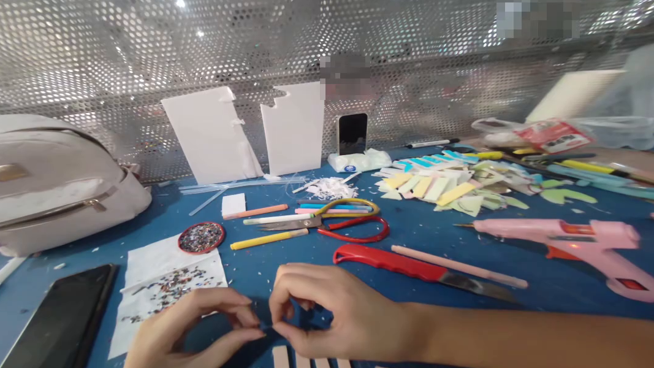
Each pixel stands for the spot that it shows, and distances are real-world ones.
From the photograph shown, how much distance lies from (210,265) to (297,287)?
0.16m

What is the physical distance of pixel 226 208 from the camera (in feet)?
1.12

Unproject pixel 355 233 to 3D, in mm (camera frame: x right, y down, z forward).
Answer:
(39, 102, 328)

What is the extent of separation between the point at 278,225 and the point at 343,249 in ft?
0.35

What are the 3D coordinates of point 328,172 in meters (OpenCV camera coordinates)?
(-0.001, -0.039, 0.489)

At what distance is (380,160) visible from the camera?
19.95 inches

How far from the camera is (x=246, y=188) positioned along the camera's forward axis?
0.40 metres

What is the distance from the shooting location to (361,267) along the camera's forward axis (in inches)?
10.89

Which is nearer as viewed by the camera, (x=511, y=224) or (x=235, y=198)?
(x=511, y=224)

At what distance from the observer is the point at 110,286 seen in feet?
0.62

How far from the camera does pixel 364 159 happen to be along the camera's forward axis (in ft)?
1.65

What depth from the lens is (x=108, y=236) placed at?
0.825ft

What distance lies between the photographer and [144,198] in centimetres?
32.1

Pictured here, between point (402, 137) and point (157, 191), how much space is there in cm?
70.0

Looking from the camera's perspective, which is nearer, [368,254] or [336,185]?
[368,254]

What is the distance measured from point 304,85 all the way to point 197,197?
1.276 feet

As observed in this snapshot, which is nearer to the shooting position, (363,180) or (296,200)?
(296,200)

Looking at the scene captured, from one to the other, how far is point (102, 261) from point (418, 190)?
0.55 m

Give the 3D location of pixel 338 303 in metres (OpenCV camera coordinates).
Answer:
(0.006, 0.123, 0.165)

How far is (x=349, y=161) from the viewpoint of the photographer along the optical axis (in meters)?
0.49

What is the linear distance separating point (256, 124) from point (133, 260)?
1.338ft
